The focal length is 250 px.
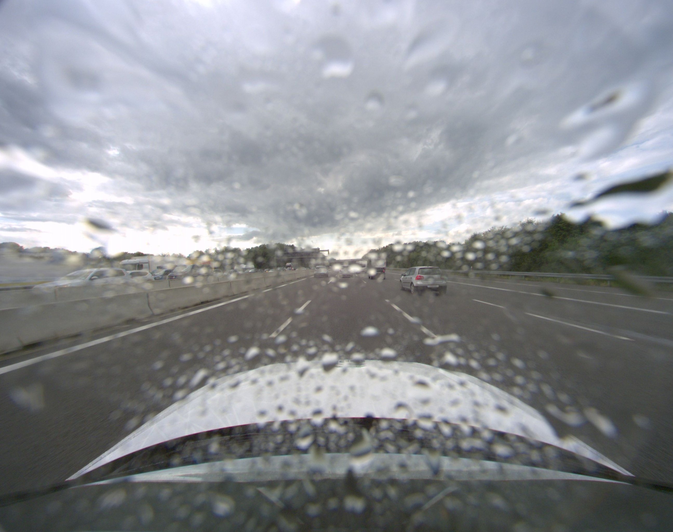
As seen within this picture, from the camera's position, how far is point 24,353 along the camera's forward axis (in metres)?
4.79

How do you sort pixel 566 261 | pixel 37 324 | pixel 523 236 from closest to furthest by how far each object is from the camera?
1. pixel 37 324
2. pixel 566 261
3. pixel 523 236

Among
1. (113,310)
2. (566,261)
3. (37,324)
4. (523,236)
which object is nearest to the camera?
(37,324)

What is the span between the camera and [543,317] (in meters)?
7.08

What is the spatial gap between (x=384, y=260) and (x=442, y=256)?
24.5 m

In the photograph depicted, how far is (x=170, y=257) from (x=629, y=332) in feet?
151

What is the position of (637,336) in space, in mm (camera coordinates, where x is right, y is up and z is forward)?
(5987, -1442, 5089)

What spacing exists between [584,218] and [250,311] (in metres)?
43.5

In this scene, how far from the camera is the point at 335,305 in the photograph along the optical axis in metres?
9.92

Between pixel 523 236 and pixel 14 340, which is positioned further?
pixel 523 236

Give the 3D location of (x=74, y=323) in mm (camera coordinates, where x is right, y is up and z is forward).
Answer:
(-6346, -1384, 5986)

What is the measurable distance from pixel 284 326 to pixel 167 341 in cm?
252

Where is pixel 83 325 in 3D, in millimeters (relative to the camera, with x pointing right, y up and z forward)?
(-6290, -1467, 6159)

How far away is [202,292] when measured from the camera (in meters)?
11.4

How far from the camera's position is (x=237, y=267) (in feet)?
171

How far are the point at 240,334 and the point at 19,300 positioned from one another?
8.81m

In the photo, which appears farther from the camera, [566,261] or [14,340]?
[566,261]

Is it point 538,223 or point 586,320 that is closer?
point 586,320

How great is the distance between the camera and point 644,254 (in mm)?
24680

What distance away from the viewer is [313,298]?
11.8 meters

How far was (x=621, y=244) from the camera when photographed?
26.7m

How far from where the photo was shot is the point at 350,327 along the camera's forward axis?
6.33m

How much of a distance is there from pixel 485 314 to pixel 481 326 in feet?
5.79
